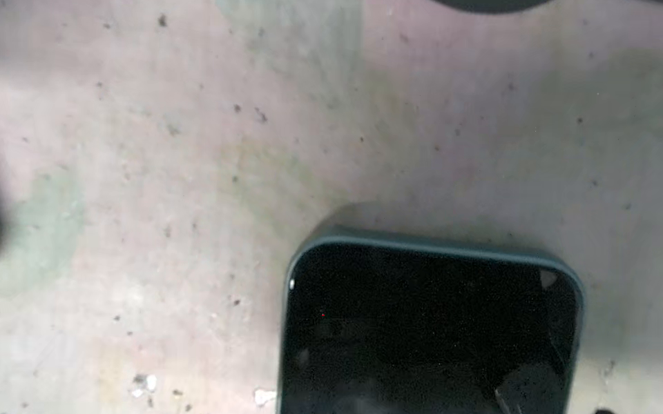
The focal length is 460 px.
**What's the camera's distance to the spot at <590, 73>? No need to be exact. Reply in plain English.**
Maybe 0.10 metres.

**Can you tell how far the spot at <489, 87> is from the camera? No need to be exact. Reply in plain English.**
The spot at <489, 87> sits about 0.11 metres away.

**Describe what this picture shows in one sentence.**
A dark, glossy phone-like device with a blue-green edge lies on a pale, speckled surface with faint green patches.

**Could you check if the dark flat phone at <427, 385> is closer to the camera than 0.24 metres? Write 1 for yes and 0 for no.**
1

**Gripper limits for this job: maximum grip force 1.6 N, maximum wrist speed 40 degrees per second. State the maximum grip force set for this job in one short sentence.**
The maximum grip force is 1.6 N.

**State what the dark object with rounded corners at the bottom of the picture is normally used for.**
It looks like a smartphone, which is normally used for calls, messages and apps.

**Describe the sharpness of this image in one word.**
Blurry

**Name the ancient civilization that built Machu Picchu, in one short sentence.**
Machu Picchu was built by the Inca.

